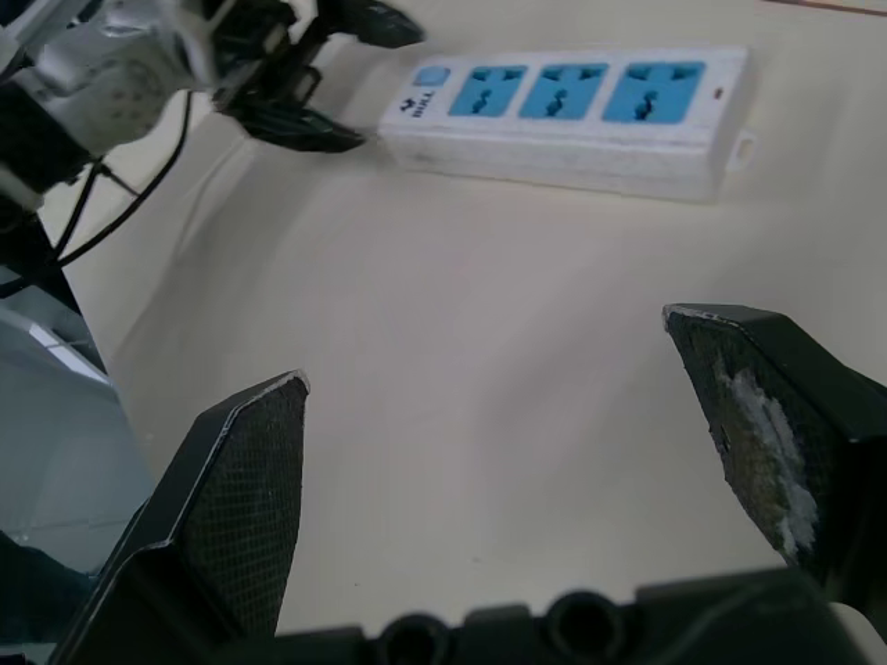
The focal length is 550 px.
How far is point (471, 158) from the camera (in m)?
0.271
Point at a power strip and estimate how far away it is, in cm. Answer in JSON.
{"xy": [645, 123], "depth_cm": 20.7}
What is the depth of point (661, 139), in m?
0.202
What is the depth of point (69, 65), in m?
0.281
